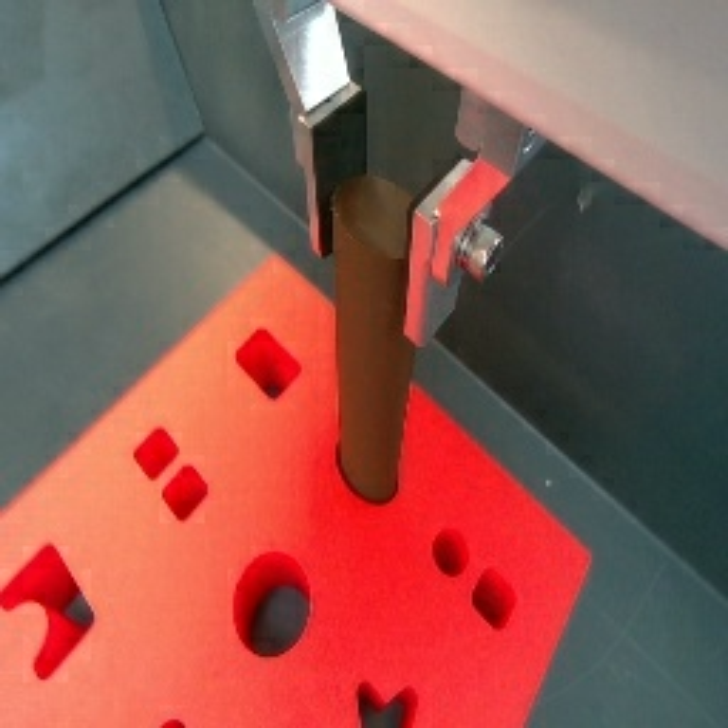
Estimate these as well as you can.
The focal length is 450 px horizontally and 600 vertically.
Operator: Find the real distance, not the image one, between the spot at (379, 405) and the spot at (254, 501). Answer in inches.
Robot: 3.4
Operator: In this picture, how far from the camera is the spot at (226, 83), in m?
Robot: 0.380
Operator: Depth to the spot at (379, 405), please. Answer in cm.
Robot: 17.6
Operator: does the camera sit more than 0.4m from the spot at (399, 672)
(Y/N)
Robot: N
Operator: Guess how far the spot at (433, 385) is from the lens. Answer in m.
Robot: 0.319
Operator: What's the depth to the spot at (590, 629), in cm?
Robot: 25.4
